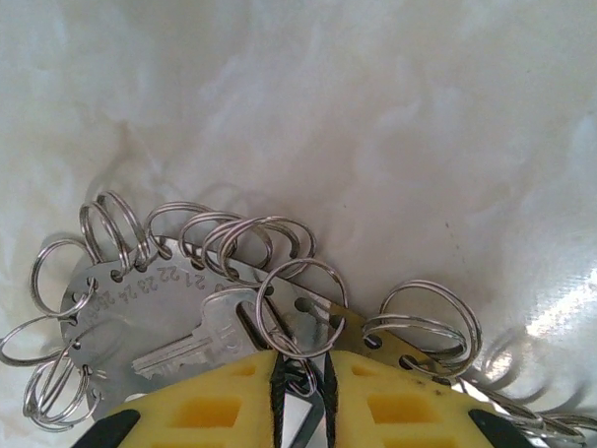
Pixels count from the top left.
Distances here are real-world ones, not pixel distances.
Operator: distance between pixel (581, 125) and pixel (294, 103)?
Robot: 5.7 cm
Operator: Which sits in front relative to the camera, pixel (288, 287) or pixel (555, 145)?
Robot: pixel (555, 145)
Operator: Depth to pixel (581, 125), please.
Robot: 7.2 cm
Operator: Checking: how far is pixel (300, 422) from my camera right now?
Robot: 10.6 cm
